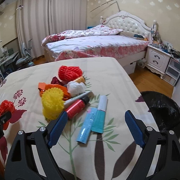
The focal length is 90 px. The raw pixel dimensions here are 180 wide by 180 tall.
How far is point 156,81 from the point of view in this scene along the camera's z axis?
49.09 inches

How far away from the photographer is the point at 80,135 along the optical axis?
143 mm

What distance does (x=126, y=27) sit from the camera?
1.68m

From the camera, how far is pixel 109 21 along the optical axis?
2000 mm

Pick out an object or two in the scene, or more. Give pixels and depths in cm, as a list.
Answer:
- bed (96,44): 75.1 cm
- red bottle (75,108): 18.0 cm
- white nightstand (158,58): 117.4 cm
- teal-and-white tube (101,110): 18.3 cm
- black bag (165,110): 27.1 cm
- blue tube (86,127): 15.6 cm

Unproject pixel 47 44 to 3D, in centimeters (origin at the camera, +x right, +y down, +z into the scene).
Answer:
(-71.0, -72.0, 112.0)

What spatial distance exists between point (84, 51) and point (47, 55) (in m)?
1.55

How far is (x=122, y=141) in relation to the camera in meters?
0.14

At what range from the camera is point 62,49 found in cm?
71.4

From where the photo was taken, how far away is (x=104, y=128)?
161 millimetres

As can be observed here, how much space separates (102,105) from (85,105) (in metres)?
0.04

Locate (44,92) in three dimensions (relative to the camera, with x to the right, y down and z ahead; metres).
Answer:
(-0.092, 0.005, 0.155)

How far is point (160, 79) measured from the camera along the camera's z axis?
50.72 inches

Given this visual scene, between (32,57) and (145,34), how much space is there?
10.850 ft

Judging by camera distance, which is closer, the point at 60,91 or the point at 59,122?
the point at 59,122

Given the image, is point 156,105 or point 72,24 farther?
point 72,24

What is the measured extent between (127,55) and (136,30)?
1.25 metres
